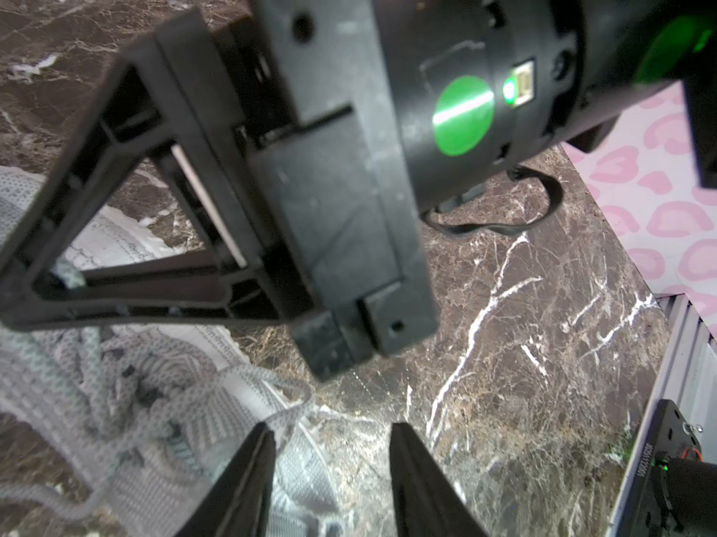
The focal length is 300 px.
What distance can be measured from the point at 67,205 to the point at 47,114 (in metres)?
0.175

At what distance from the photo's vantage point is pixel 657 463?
1.151 feet

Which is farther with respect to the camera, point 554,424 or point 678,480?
point 678,480

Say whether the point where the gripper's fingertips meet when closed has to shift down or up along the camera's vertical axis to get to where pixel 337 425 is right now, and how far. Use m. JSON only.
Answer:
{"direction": "down", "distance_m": 0.050}

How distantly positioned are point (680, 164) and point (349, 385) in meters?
0.558

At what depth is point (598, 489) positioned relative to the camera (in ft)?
1.031

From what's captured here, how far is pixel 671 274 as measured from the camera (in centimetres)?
52.2

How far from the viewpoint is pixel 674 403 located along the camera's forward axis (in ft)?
1.328

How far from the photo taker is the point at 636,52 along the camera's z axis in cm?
7.1

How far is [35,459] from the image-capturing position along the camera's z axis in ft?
0.424

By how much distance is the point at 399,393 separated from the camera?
0.233m

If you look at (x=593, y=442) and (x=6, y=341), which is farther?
(x=593, y=442)

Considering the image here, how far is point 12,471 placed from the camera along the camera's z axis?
12.5 centimetres

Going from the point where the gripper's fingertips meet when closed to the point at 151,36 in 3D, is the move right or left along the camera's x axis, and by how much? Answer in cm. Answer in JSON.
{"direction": "left", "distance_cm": 2.7}

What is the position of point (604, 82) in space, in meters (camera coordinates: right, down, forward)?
(0.054, -0.039, 0.072)

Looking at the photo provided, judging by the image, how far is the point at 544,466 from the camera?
286 mm

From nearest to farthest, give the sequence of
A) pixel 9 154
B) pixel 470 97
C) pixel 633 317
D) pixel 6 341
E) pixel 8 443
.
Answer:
pixel 470 97 → pixel 6 341 → pixel 8 443 → pixel 9 154 → pixel 633 317

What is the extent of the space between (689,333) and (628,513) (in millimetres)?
313

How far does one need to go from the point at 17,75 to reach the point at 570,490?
0.517 meters

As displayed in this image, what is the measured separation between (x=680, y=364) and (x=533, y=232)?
30.0 cm

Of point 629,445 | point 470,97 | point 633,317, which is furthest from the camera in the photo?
point 633,317

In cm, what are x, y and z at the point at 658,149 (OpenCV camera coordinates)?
(42.3, -15.9, 46.7)

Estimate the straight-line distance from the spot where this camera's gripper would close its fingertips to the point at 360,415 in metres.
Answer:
0.129

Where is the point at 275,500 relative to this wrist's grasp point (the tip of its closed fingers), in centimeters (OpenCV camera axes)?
(-2.8, 4.4, 3.2)

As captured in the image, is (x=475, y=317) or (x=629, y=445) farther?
(x=629, y=445)

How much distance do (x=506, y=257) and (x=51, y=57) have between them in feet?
1.331

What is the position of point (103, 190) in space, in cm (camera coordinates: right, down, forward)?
(-5.7, -1.6, 6.2)
